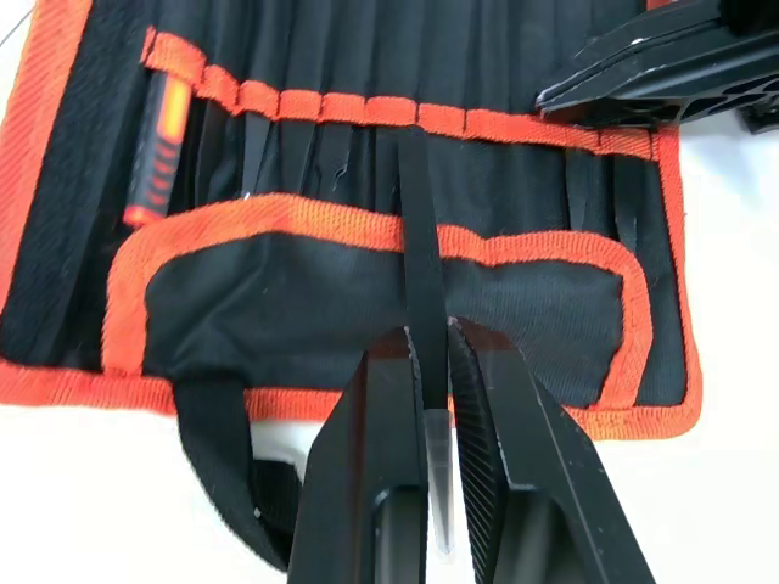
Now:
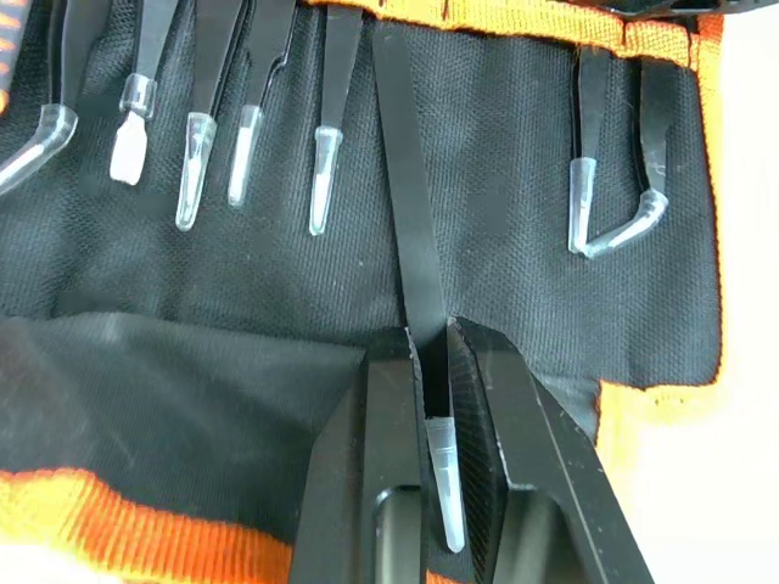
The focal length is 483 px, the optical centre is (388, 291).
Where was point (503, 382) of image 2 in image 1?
on the gripper
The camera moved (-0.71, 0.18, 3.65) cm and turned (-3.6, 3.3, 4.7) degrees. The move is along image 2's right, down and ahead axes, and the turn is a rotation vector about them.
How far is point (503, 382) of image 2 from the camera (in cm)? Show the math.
In image 1: it moves with the camera, so can't triangulate
Depth ≈ 7.1 cm
